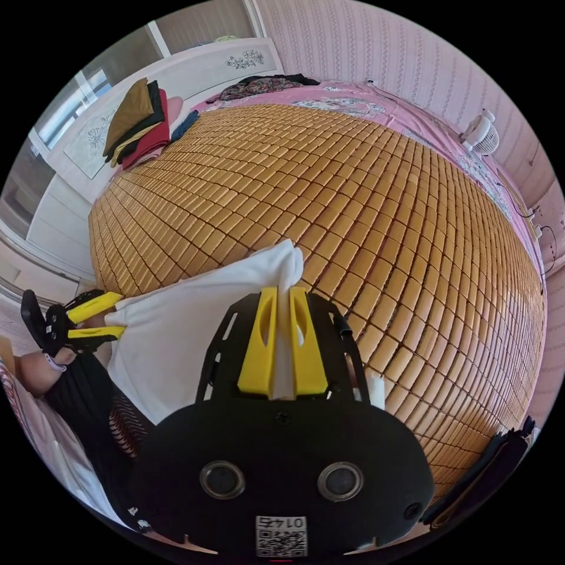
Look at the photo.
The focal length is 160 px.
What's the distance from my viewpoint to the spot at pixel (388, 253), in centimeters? That's 17.5cm.
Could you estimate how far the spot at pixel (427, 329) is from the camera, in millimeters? It's roughly 144mm from the lens.
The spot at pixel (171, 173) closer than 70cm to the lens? yes
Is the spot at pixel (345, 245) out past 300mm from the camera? no
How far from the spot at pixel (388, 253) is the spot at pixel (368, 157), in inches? Approximately 8.5in.
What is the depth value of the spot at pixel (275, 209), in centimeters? 21.7cm, roughly.
